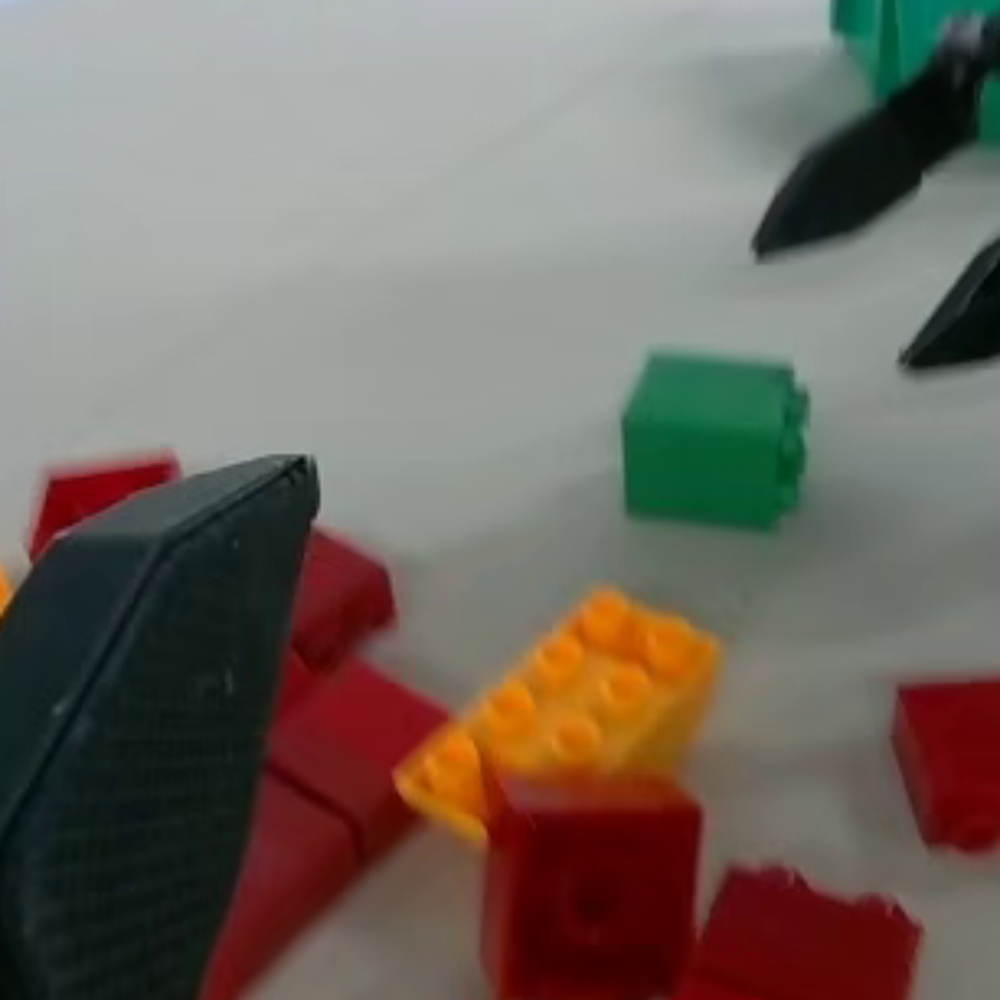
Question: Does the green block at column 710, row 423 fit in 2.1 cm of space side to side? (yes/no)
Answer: No.

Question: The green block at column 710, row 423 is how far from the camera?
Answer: 30.1 cm.

